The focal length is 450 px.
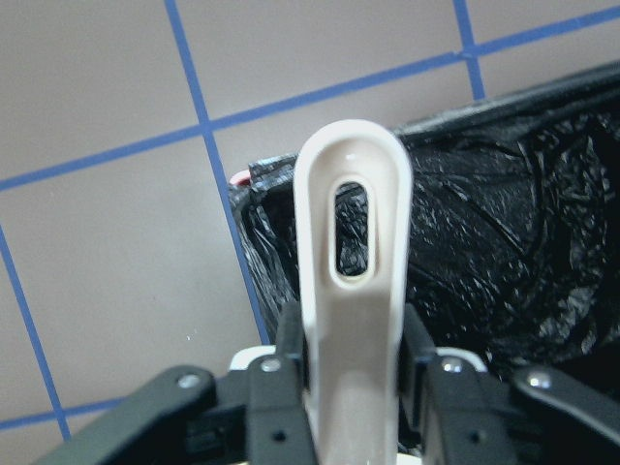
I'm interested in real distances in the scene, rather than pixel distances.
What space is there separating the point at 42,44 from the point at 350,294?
0.416 m

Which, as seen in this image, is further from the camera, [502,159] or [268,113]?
[268,113]

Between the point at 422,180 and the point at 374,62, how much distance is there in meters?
0.113

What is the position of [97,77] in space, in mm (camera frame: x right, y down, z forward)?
(-197, -140, 406)

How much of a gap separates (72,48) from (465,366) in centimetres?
43.9

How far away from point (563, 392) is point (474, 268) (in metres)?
0.292

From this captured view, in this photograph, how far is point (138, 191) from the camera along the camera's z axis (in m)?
0.429

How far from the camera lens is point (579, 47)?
1.218 feet

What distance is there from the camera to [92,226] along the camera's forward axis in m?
0.437

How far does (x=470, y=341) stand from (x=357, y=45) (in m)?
0.274

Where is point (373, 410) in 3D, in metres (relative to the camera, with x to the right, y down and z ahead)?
(0.020, 0.060, 0.148)

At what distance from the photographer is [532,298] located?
14.83 inches

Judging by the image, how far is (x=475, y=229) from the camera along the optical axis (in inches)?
14.79

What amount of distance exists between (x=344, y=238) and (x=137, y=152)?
211 millimetres

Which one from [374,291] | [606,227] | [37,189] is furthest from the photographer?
[37,189]

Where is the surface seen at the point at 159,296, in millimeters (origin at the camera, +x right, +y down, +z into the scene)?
(-152, 65, 441)

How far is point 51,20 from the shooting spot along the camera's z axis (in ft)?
1.320

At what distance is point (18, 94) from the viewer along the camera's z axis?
416mm

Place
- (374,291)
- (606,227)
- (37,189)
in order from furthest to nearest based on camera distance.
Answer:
(37,189) > (606,227) > (374,291)

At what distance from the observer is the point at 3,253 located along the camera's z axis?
1.482 feet

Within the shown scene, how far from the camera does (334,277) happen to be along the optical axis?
0.143 metres

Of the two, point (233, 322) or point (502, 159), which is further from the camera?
point (233, 322)
